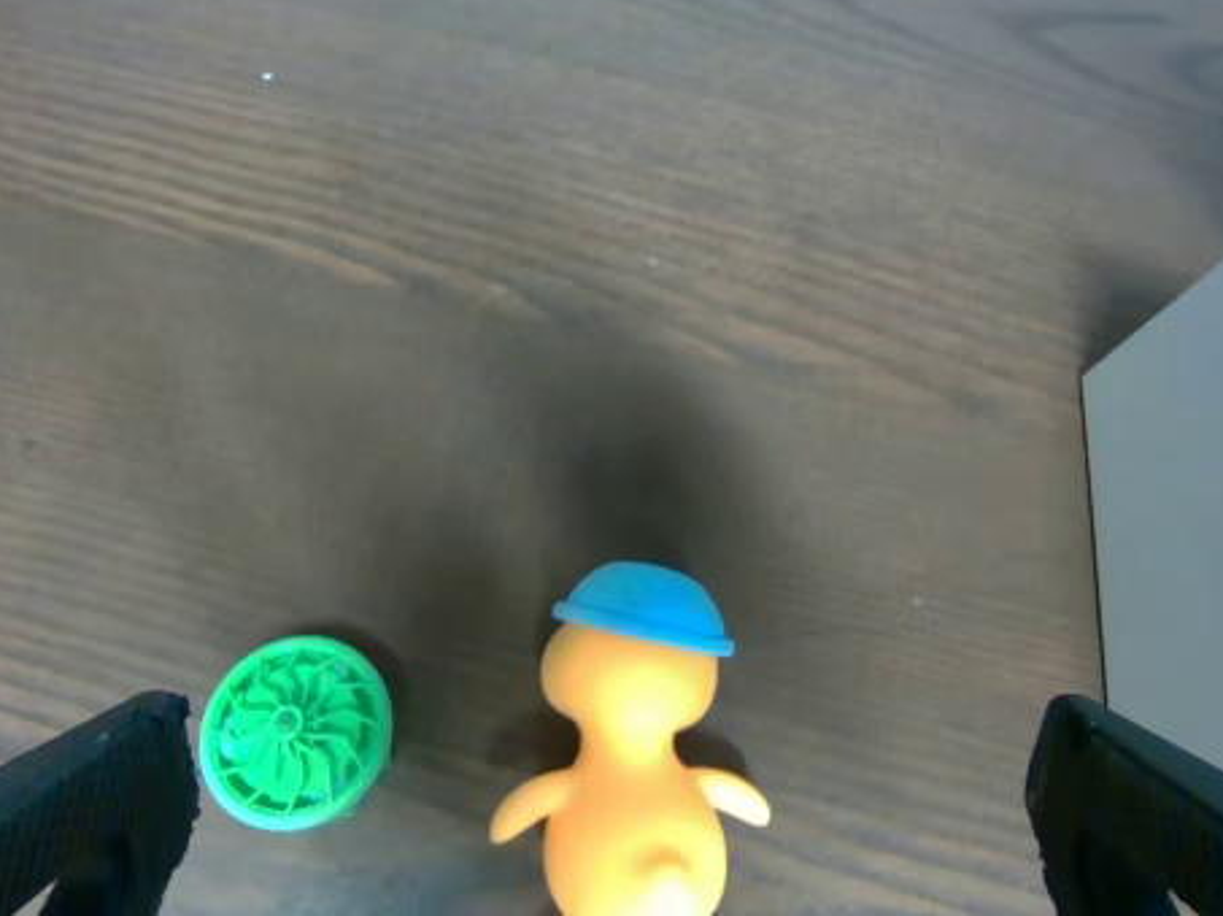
the duck located at 627,806 depth from viewpoint (centimeters): 22.8
Distance (the blue cap located at 638,601, the duck located at 627,806) (centimeters): 5.4
the blue cap located at 638,601 span (centimeters): 4.3
